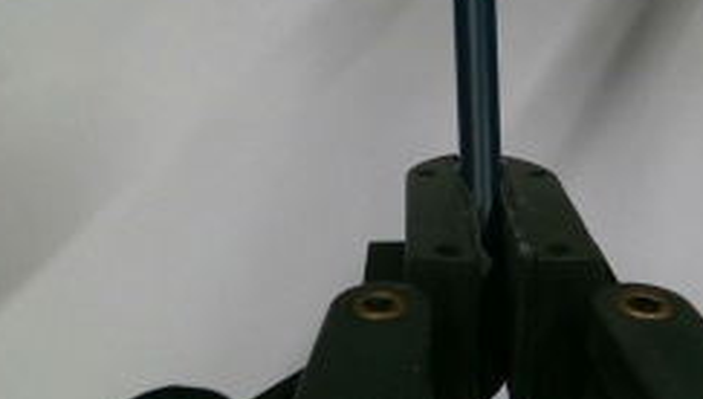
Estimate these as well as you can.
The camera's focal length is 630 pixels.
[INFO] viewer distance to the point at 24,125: 22.2 cm.
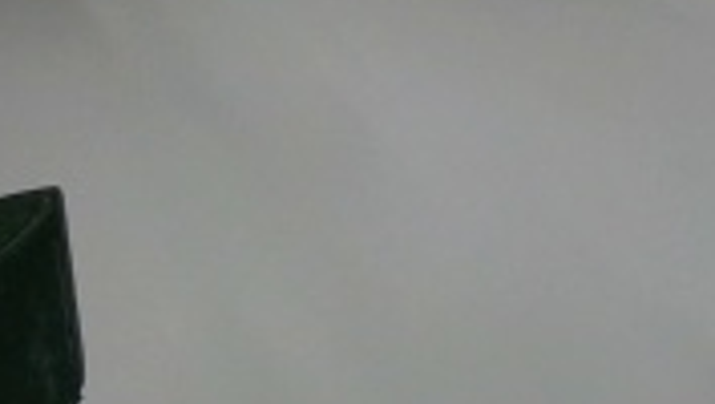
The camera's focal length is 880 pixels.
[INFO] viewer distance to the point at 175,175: 23.9 cm.
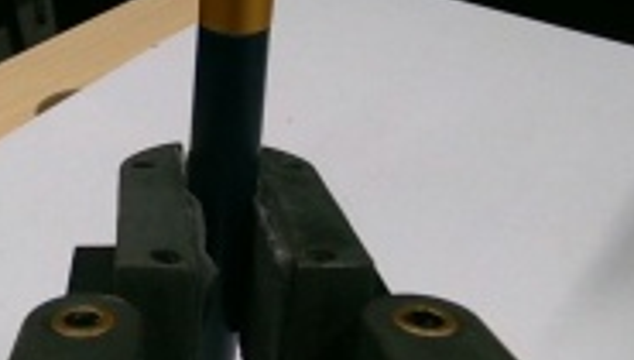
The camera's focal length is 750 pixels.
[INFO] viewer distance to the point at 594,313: 32.3 cm.
